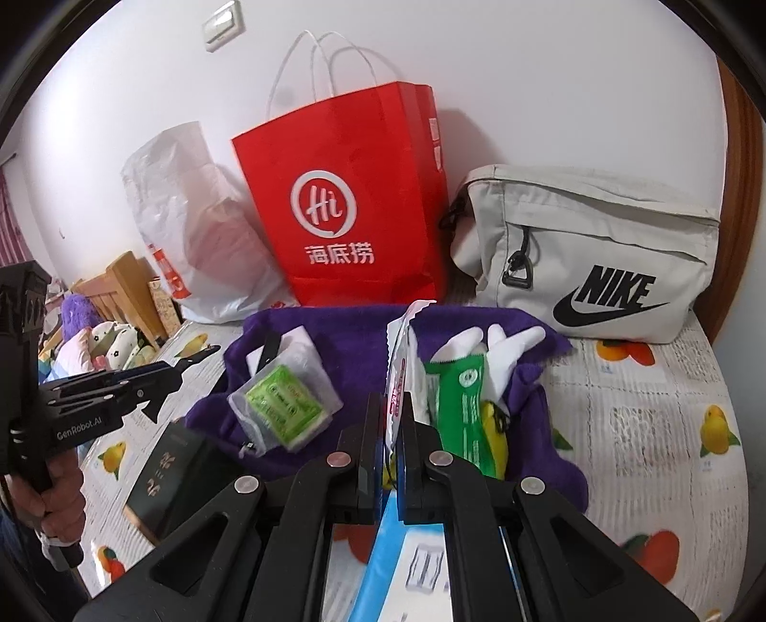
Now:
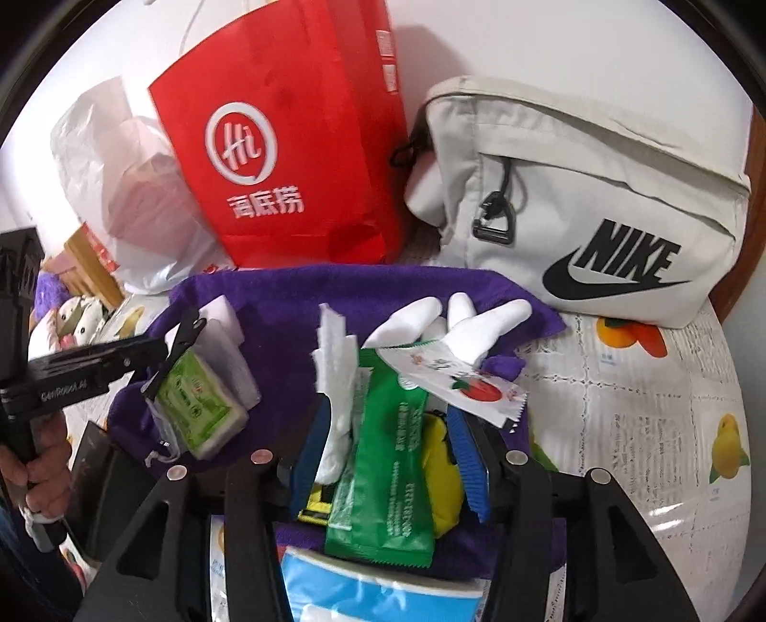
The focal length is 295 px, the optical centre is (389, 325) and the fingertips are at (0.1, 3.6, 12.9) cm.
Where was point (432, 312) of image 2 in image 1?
[477, 337]
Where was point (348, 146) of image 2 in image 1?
[414, 215]
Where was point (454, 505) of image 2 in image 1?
[503, 460]
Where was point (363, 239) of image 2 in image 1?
[420, 286]
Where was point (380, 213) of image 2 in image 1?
[434, 266]
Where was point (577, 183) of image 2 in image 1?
[574, 241]
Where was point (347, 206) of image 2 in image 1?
[410, 261]
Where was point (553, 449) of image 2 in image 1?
[567, 432]
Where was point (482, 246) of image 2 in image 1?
[509, 290]
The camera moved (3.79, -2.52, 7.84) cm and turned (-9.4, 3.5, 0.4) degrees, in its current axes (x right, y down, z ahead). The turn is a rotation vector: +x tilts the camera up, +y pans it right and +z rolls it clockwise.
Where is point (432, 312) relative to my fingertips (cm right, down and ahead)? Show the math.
Match in image 1: (477, 337)
Lens distortion: too large to triangulate
Depth ~ 19.1 cm
Right of the camera = (x - centre x) * depth / focal length = (432 - 389) * 19.1 / 295 = 2.8 cm
Down from the camera = (y - centre y) * depth / focal length = (312 - 325) * 19.1 / 295 = -0.8 cm
From the fingertips = (right, down, depth) - fingertips = (2.8, -0.8, 19.1) - (0.1, 3.6, 12.9) = (2.7, -4.4, 6.2) cm
Between the fingers? no
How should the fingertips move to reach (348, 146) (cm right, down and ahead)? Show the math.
Match in image 1: (414, 215)
Lens distortion: too large to triangulate
Depth ~ 19.0 cm
Right of the camera ~ -3.1 cm
Down from the camera ~ -13.5 cm
From the fingertips = (right, down, depth) - fingertips = (-3.1, -13.5, 19.0) - (0.1, 3.6, 12.9) = (-3.2, -17.1, 6.1) cm
Between the fingers? no
